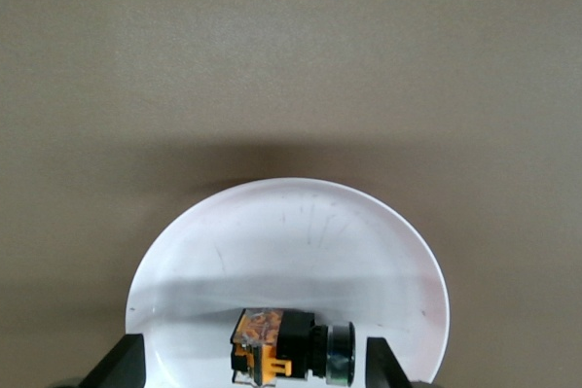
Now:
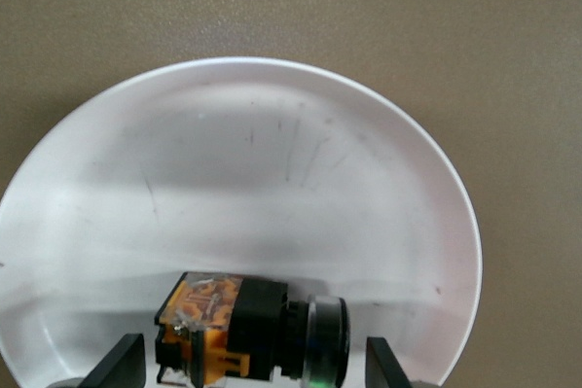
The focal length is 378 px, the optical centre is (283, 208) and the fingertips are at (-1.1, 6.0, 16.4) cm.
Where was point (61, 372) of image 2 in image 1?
[166, 378]
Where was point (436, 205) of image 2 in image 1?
[412, 254]
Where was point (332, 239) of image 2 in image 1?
[342, 281]
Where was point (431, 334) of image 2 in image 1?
[420, 344]
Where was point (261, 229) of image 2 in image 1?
[293, 277]
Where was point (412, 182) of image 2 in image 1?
[394, 239]
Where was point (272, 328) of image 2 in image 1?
[304, 343]
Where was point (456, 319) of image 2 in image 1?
[437, 333]
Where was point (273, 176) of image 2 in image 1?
[299, 241]
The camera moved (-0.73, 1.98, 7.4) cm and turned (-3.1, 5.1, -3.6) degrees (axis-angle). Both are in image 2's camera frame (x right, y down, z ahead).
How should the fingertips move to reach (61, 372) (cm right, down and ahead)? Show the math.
Same point in image 1: (166, 378)
Lens distortion: small
Corrected for the turn = (166, 378) rotated by (3.1, -5.1, 3.6) degrees = (121, 350)
Parallax in x = 121 - 61 = 60 px
Pixels from centre = 121 - 283 = -162 px
Depth = (focal length * move right - pixels from centre * move ahead) / parallax = (378 * (-0.73) - (-162) * 7.4) / 60 = (-275.94 - (-1198.8)) / 60 = 922.86 / 60 = 15.4 cm
Right of the camera: about -9.2 cm
Down from the camera: about 6.8 cm
From the fingertips = (right, down, depth) - fingertips = (-9.2, 6.8, 15.4) - (-1.1, 6.0, 16.4) = (-8.1, 0.8, -1.0) cm
Would the fingertips close on that exact spot? no
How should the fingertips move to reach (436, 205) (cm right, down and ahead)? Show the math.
Same point in image 1: (412, 254)
Lens distortion: small
Corrected for the turn = (412, 254) rotated by (3.1, -5.1, 3.6) degrees = (372, 239)
Parallax in x = 372 - 436 = -64 px
Pixels from centre = 372 - 283 = 89 px
Depth = (focal length * move right - pixels from centre * move ahead) / parallax = (378 * (-0.73) - 89 * 7.4) / (-64) = (-275.94 - 658.6) / (-64) = -934.54 / (-64) = 14.6 cm
Right of the camera = (x - centre x) * depth / focal length = (436 - 283) * 14.6 / 378 = 5.9 cm
Down from the camera = (y - centre y) * depth / focal length = (205 - 208) * 14.6 / 378 = -0.1 cm
From the fingertips = (right, down, depth) - fingertips = (5.9, -0.1, 14.6) - (-1.1, 6.0, 16.4) = (7.0, -6.1, -1.8) cm
Would the fingertips close on that exact spot? no
